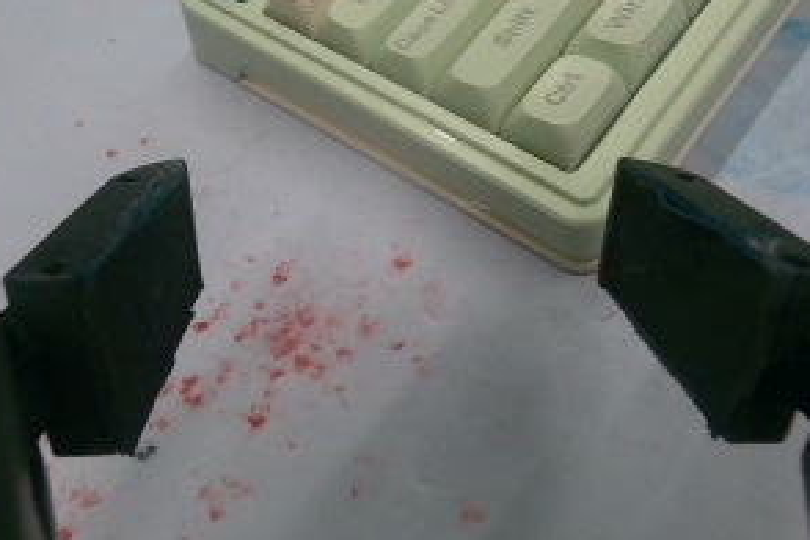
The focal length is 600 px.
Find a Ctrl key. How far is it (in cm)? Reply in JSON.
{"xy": [557, 122], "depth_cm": 11.8}
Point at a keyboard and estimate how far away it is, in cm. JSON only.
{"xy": [513, 45], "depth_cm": 12.9}
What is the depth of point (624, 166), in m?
0.099
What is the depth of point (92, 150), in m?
0.199
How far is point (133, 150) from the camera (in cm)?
19.3
